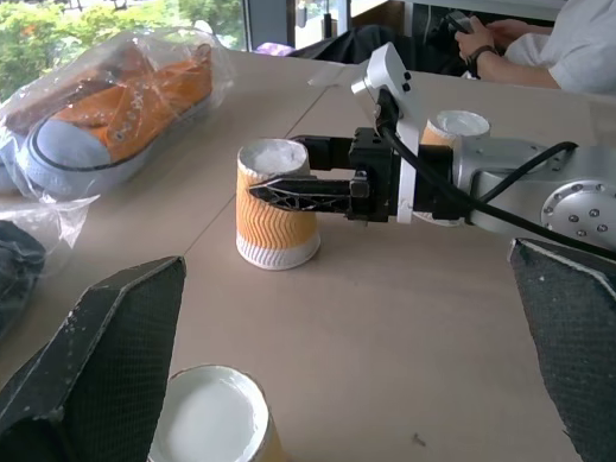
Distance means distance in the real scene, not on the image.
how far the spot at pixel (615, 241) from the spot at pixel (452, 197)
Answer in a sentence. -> I'd say 3.8 inches.
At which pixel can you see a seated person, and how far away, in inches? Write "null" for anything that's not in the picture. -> (590, 27), 34.2 inches
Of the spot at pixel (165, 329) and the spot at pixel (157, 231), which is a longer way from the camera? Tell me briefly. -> The spot at pixel (157, 231), by depth.
